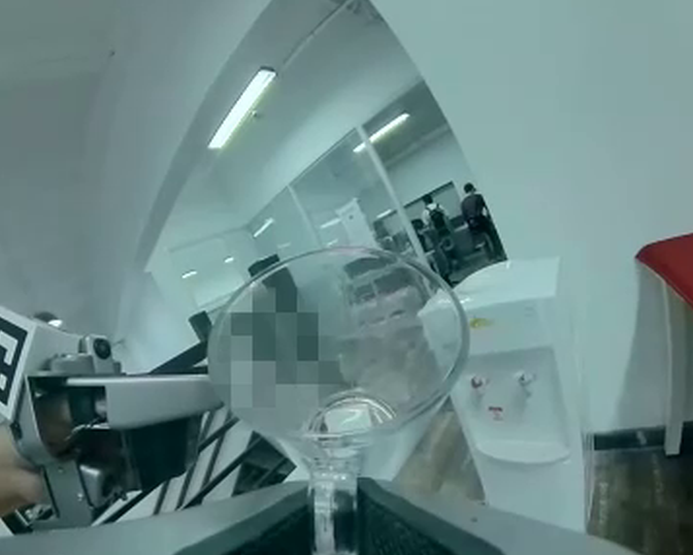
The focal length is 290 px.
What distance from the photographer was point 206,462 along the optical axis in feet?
6.978

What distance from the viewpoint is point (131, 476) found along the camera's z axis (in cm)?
16.0

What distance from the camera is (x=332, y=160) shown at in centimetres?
342.1

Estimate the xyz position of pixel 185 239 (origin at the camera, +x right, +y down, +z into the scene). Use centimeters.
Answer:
(-224.8, -59.3, 385.5)

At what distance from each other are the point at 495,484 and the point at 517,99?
43.22 inches

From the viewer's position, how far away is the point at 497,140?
80.6 cm

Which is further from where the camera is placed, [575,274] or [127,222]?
[127,222]

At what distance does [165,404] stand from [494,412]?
0.719 meters

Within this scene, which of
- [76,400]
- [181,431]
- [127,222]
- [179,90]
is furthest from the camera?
[127,222]

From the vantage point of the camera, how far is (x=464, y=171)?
190.42 inches

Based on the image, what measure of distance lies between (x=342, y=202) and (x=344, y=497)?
11.854 ft

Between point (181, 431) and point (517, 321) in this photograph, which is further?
point (517, 321)

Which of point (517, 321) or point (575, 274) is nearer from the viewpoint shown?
point (517, 321)

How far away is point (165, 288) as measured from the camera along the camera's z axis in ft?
11.048

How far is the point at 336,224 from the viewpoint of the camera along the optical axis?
3.689 meters

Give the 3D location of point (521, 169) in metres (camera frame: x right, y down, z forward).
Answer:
(0.507, -0.332, 0.791)

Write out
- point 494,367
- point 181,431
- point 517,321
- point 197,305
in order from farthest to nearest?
1. point 197,305
2. point 494,367
3. point 517,321
4. point 181,431

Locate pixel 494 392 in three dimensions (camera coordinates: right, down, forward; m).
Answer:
(0.352, 0.261, 0.610)

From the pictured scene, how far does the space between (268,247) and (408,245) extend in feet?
7.284

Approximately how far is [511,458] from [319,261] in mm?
750

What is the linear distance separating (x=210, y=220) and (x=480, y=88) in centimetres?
420.8

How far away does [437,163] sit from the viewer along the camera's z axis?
5.045 metres

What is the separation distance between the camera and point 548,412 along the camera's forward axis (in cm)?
52.9
